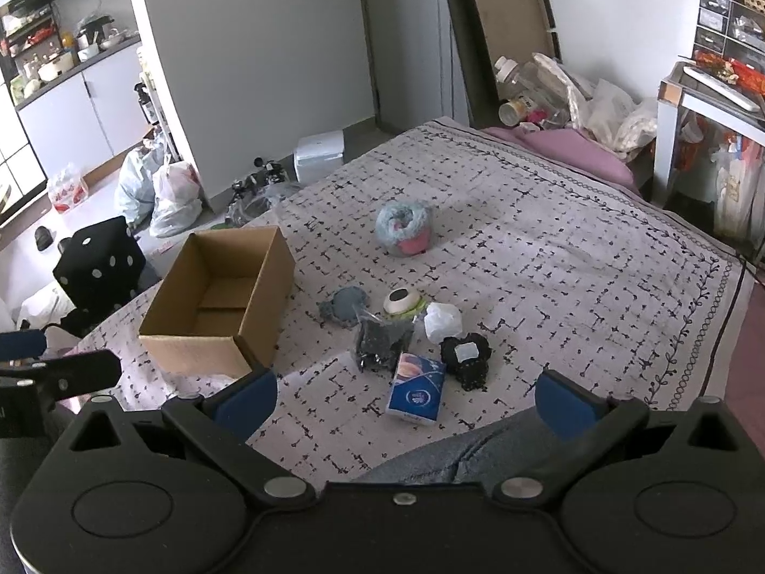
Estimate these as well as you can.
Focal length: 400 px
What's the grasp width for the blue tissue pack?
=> About 51 millimetres
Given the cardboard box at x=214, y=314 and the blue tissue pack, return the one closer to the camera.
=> The blue tissue pack
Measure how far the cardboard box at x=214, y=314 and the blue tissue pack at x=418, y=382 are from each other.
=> About 323 millimetres
